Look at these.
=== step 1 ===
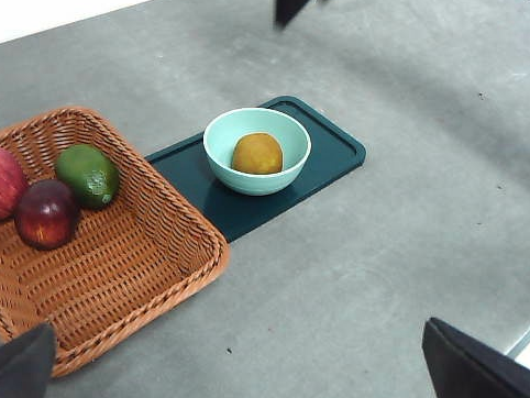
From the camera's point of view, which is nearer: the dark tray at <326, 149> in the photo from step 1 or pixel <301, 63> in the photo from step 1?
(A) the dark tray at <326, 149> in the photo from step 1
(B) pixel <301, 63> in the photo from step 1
(A)
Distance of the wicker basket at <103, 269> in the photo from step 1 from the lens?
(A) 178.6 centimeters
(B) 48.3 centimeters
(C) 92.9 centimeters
(B)
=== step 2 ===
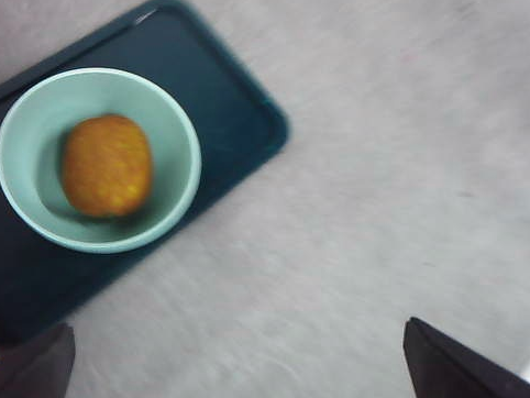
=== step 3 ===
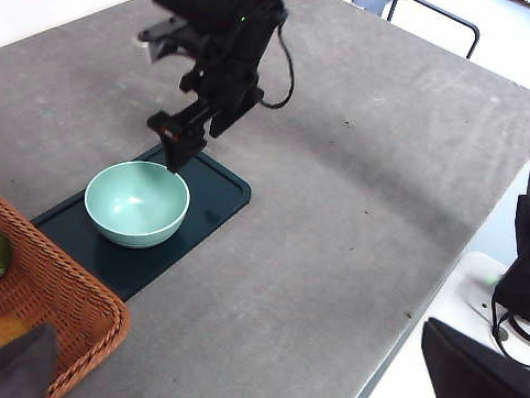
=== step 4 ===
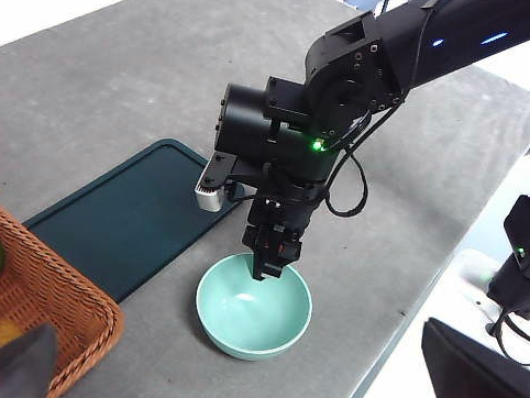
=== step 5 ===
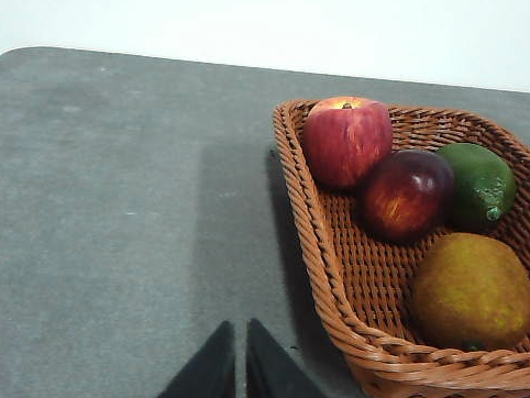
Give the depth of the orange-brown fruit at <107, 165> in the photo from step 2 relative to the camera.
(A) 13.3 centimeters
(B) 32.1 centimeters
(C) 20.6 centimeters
(B)
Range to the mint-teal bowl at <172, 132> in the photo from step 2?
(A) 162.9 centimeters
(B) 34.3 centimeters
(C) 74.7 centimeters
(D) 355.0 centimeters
(B)
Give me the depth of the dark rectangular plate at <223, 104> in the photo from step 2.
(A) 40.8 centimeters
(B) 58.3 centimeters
(A)
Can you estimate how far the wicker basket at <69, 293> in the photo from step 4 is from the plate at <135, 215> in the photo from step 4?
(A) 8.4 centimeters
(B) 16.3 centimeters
(B)
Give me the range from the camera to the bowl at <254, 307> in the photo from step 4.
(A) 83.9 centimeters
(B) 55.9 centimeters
(B)
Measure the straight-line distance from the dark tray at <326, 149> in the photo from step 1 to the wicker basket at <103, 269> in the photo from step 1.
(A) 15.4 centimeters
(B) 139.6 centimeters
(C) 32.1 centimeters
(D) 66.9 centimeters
(C)
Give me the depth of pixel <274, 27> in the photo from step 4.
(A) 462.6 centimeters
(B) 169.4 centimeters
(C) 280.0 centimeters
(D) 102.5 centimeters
(D)
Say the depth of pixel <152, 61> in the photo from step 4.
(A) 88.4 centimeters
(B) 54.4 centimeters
(A)
